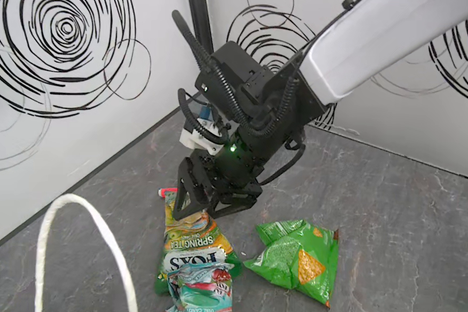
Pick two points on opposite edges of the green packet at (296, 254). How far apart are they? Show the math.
Physical span ~ 9.2 cm
Opposite edges: (285, 287), (307, 222)
Span in the image = sqrt((307 - 285)**2 + (287 - 222)**2) = 69 px
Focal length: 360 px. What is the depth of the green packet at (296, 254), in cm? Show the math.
Depth = focal length * physical span / span in the image = 360 * 9.2 / 69 = 48.0 cm
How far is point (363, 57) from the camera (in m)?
0.304
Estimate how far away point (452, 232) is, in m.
0.561
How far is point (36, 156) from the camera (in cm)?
68.7
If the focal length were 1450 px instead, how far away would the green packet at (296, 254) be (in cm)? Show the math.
Depth = focal length * physical span / span in the image = 1450 * 9.2 / 69 = 193.3 cm
